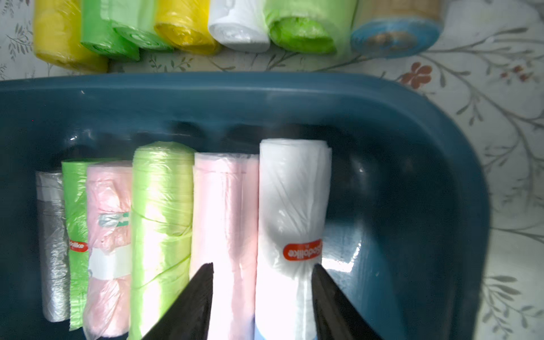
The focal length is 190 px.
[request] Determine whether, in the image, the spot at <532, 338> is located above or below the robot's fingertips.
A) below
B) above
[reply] A
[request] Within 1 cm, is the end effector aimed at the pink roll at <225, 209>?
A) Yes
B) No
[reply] B
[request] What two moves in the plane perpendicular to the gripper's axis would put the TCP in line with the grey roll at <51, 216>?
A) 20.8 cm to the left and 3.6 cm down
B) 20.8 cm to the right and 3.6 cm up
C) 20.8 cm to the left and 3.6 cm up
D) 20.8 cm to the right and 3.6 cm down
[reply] A
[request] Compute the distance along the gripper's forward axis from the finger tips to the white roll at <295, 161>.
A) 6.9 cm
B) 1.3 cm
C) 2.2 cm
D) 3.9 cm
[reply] D
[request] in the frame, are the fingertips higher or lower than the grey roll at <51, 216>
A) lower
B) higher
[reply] A
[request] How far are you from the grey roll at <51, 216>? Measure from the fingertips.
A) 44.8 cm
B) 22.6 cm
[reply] B
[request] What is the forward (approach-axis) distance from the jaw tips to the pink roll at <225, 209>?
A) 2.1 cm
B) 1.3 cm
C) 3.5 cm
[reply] C
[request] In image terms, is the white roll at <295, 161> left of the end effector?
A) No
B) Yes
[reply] A
